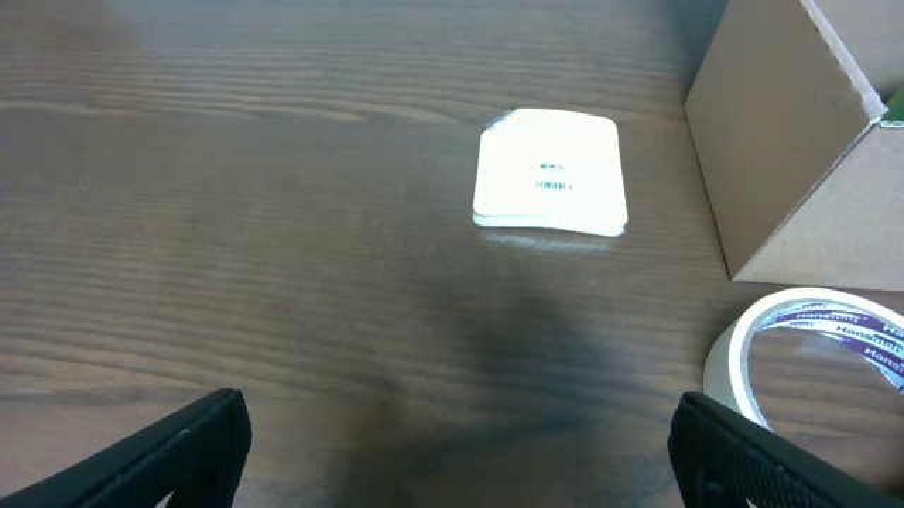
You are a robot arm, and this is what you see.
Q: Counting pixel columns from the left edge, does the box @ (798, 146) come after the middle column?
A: yes
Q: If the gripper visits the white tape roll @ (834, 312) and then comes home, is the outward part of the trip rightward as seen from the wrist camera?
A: yes
